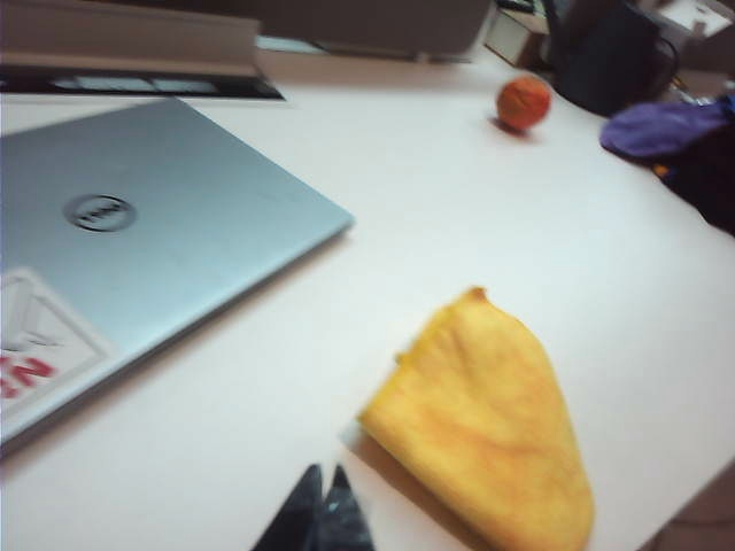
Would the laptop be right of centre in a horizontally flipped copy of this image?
Yes.
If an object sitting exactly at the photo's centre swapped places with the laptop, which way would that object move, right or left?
Left.
